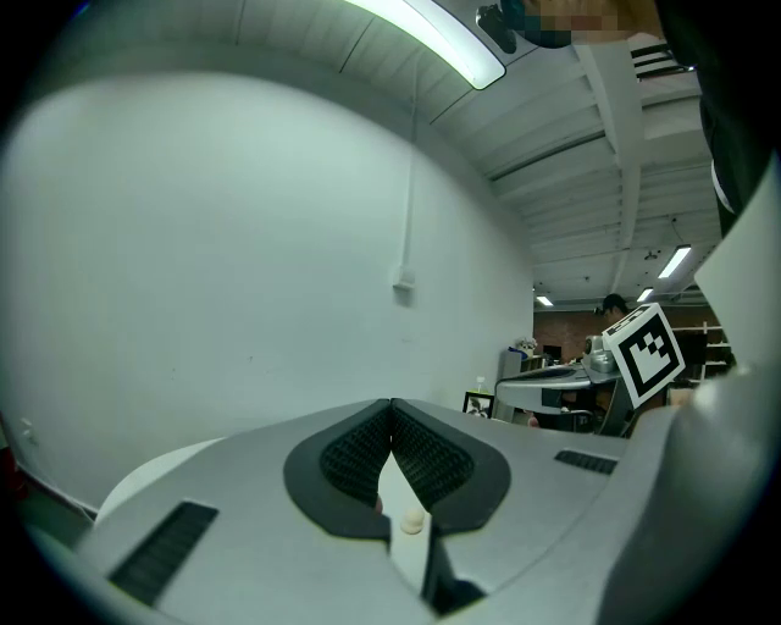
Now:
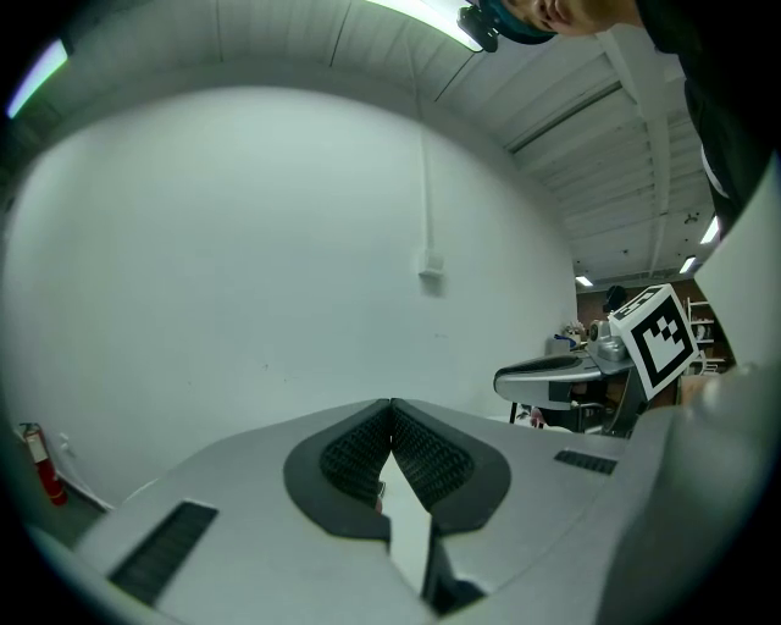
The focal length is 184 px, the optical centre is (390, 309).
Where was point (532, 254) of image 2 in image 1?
[496, 275]
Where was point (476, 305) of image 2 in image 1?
[440, 316]
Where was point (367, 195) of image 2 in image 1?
[356, 209]
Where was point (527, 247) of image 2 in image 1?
[492, 268]
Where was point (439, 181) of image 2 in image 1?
[421, 202]
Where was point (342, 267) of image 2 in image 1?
[326, 273]
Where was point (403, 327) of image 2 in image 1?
[375, 330]
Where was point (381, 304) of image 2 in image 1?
[357, 309]
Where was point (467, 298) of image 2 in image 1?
[433, 309]
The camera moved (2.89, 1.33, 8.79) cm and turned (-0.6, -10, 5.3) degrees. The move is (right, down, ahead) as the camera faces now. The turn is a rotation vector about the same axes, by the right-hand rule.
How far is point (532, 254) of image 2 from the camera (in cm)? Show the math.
In image 1: (496, 275)
Lens distortion: too large to triangulate
Estimated depth ≈ 108.7 cm
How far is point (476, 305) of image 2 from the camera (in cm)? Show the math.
In image 1: (440, 316)
Lens distortion: small
Without the rotation = (440, 316) rotated by (0.6, 10, -5.3) degrees = (477, 308)
Shift in y = 308 − 305 = 3 px, too small to triangulate
Estimated depth ≈ 80.0 cm
